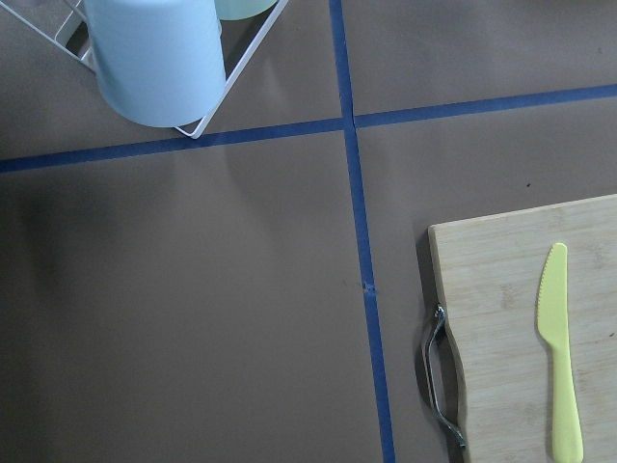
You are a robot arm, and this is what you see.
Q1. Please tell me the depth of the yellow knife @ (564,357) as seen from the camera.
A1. 34.7 cm

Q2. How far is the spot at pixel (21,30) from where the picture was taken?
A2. 35.9 cm

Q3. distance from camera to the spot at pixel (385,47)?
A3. 35.8 cm

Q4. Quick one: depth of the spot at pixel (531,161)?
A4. 35.8 cm

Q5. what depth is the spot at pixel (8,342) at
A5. 36.2 cm

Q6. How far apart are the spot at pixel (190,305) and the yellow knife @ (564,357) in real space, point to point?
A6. 29.6 cm

